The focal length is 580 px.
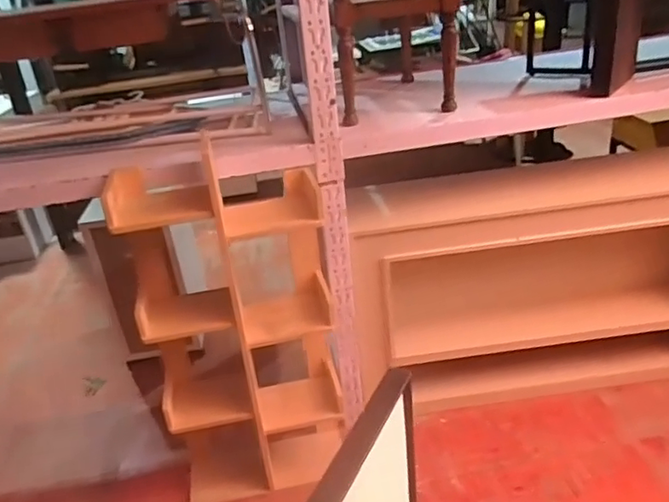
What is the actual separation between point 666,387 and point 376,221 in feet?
3.846

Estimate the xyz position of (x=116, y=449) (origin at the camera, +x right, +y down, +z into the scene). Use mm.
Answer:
(-851, 774, 2226)

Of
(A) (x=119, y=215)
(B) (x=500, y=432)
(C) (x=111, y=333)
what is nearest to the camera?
(A) (x=119, y=215)

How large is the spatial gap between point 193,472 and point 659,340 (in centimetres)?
172.5

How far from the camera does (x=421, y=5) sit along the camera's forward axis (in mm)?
2155

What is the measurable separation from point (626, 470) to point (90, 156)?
6.476 ft

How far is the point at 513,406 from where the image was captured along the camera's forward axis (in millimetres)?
2081

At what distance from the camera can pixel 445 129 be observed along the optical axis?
5.635 ft

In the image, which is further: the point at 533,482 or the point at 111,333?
the point at 111,333

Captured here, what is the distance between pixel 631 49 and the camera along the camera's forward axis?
175.0 cm

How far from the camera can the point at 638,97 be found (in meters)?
1.925

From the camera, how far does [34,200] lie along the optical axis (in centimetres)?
153.8

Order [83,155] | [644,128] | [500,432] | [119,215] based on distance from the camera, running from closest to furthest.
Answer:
1. [119,215]
2. [83,155]
3. [500,432]
4. [644,128]

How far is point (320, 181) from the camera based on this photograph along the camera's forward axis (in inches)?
67.32

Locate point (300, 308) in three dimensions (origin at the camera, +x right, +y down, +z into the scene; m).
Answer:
(-0.112, 0.190, 1.892)

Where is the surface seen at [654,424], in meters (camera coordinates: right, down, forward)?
(1.130, 0.616, 2.072)

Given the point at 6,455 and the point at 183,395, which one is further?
the point at 6,455

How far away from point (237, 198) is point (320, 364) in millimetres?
683

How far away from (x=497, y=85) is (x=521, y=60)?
124mm

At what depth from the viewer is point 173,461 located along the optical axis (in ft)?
6.582

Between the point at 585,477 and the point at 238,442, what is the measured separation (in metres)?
1.155

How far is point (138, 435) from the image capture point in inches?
88.71

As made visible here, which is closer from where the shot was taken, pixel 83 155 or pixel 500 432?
pixel 83 155
